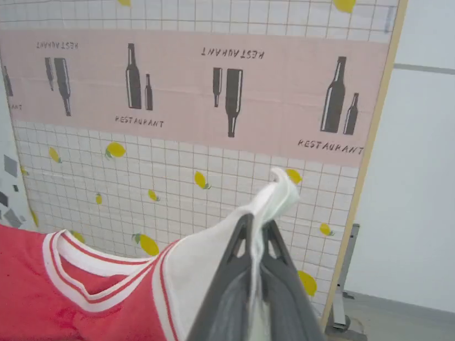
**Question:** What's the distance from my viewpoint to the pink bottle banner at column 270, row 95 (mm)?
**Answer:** It's roughly 722 mm from the lens.

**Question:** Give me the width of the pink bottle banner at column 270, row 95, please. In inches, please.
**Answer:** 11.5 in, roughly.

